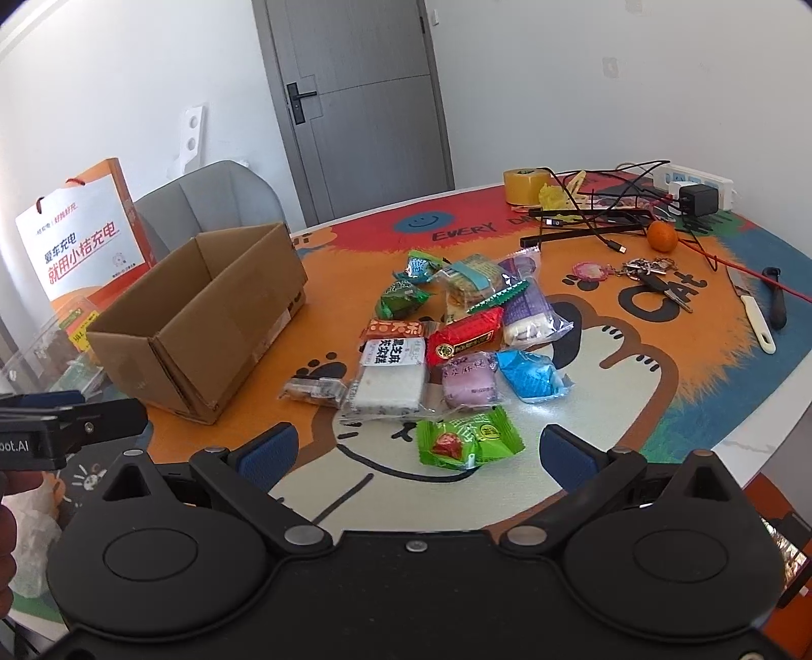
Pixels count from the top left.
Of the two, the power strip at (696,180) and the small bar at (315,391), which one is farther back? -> Of the power strip at (696,180) and the small bar at (315,391), the more remote from the camera is the power strip.
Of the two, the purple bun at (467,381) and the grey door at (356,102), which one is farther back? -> Of the purple bun at (467,381) and the grey door at (356,102), the more remote from the camera is the grey door.
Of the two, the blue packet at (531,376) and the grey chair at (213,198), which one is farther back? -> Of the blue packet at (531,376) and the grey chair at (213,198), the more remote from the camera is the grey chair.
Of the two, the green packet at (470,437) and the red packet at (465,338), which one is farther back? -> Of the green packet at (470,437) and the red packet at (465,338), the more remote from the camera is the red packet.
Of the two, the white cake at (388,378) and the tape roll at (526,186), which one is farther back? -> Of the white cake at (388,378) and the tape roll at (526,186), the more remote from the camera is the tape roll.
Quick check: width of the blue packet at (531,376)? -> The physical width of the blue packet at (531,376) comes out to 1.3 in.
